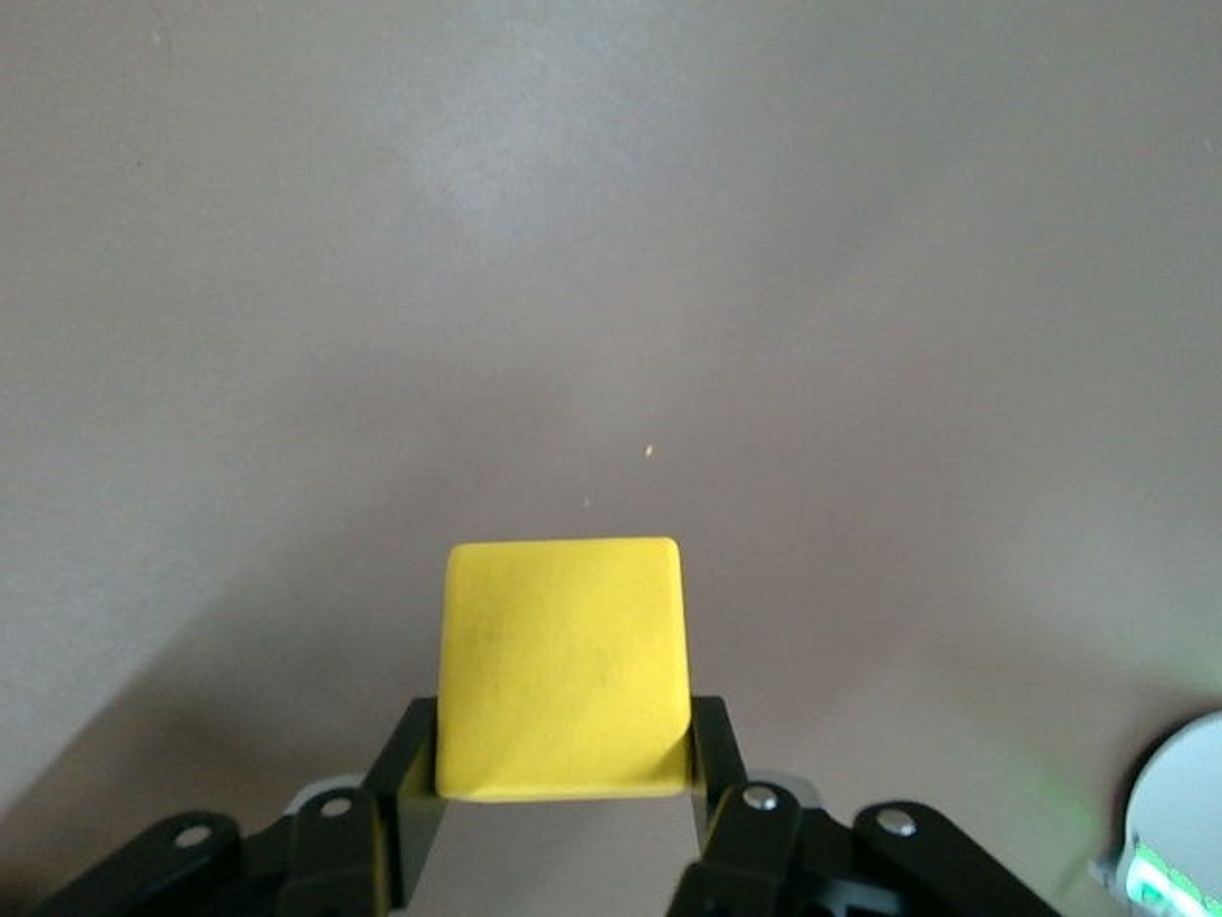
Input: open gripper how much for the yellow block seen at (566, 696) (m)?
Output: 0.047 m.
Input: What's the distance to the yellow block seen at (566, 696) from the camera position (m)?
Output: 0.140 m.
